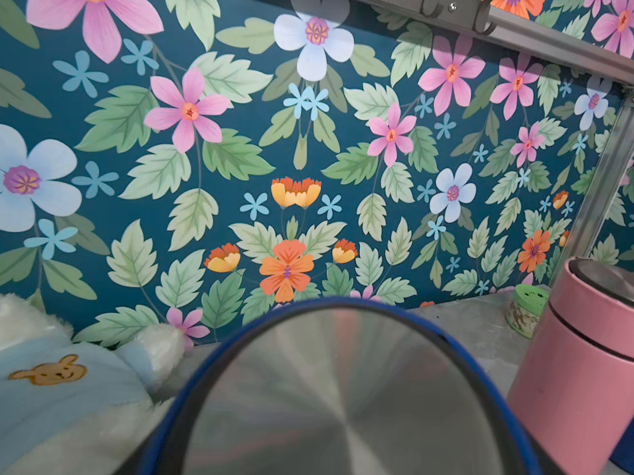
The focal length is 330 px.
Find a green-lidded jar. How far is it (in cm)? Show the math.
Position in the image: (525, 308)
Edges: (516, 331), (534, 285)
Size in pixels = √((534 - 516)² + (331 - 285)²) = 49 px
Physical size ≈ 8.3 cm
Depth = focal length × physical size / size in pixels = 330 × 8.3 / 49 = 55.9 cm
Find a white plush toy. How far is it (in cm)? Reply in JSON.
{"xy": [17, 403], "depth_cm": 19.5}
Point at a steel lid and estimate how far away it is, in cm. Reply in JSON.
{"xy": [616, 282], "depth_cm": 20.0}
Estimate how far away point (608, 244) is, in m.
0.629
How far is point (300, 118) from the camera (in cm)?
36.6
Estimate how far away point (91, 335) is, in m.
0.344
